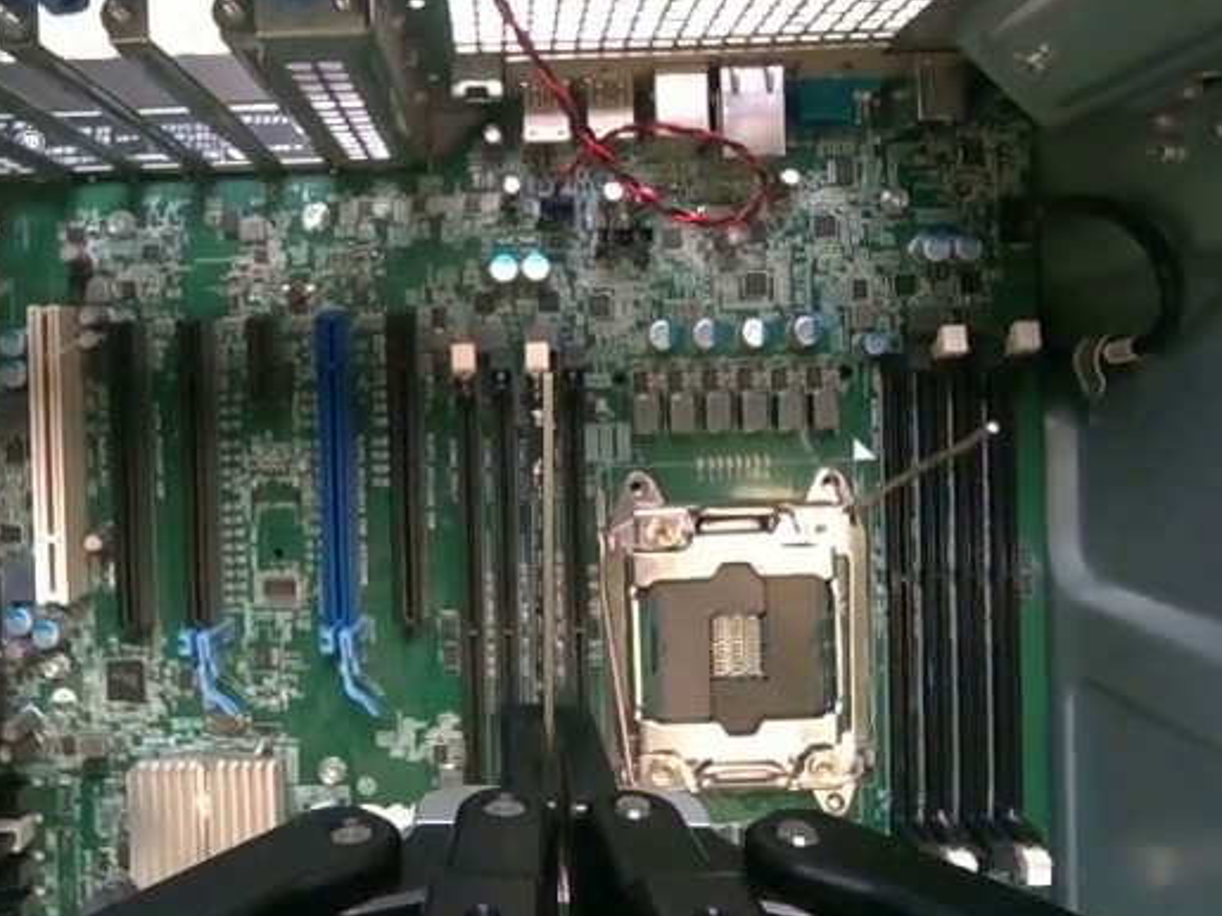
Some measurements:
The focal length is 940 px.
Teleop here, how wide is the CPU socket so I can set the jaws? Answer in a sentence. The width of the CPU socket is 7.6 centimetres.
